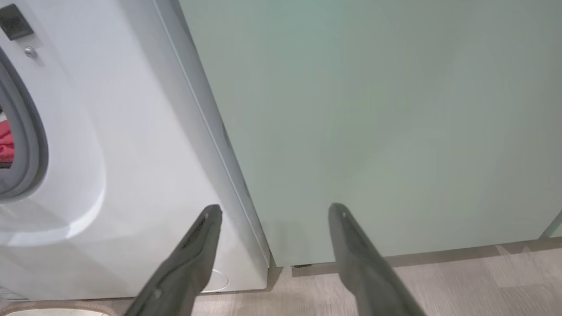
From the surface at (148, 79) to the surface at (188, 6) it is 6cm.
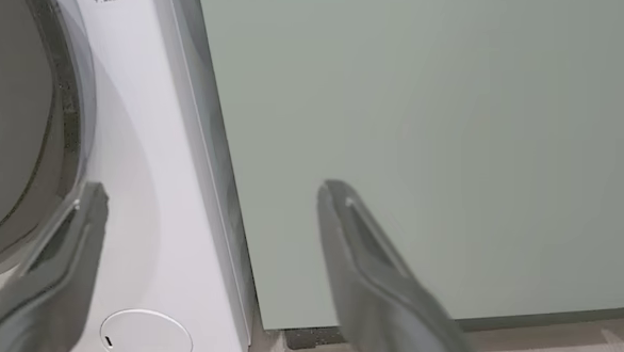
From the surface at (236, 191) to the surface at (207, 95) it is 13cm.
